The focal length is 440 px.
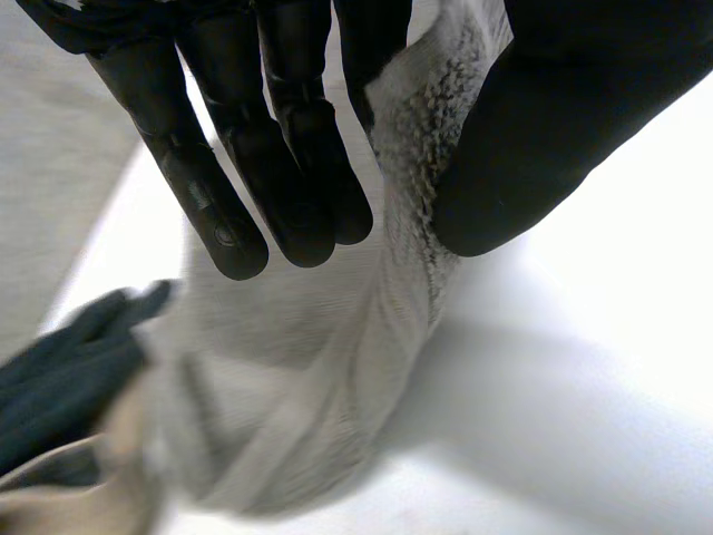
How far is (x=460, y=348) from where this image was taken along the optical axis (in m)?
0.20

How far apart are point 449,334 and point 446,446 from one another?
49 mm

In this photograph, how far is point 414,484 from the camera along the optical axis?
0.18 metres

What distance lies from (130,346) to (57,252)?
0.34 m

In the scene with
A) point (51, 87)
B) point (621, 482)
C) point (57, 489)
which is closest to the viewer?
point (621, 482)

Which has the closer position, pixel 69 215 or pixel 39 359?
pixel 39 359

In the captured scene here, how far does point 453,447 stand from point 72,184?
604 mm

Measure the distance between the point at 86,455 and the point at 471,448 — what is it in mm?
200

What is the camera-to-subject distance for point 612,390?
0.525 ft

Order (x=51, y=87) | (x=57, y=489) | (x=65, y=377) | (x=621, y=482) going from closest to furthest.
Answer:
(x=621, y=482)
(x=57, y=489)
(x=65, y=377)
(x=51, y=87)

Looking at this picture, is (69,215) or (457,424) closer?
(457,424)

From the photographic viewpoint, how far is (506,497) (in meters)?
0.16

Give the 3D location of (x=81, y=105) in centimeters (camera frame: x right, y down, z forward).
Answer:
(-36.4, -21.9, 57.2)

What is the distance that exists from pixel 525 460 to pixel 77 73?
673 millimetres

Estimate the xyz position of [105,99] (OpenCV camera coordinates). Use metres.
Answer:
(-0.345, -0.235, 0.593)

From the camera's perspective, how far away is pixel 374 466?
196 mm

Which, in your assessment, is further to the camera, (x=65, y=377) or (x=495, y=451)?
(x=65, y=377)

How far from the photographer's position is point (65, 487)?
22.0 cm

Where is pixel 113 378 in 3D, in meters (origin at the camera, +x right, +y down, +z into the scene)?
(-0.173, 0.076, 0.307)

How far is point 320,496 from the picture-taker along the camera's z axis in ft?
0.68

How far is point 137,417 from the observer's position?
30.2 centimetres

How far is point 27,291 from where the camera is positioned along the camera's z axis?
1.793 feet

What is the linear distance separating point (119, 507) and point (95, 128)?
0.53 meters
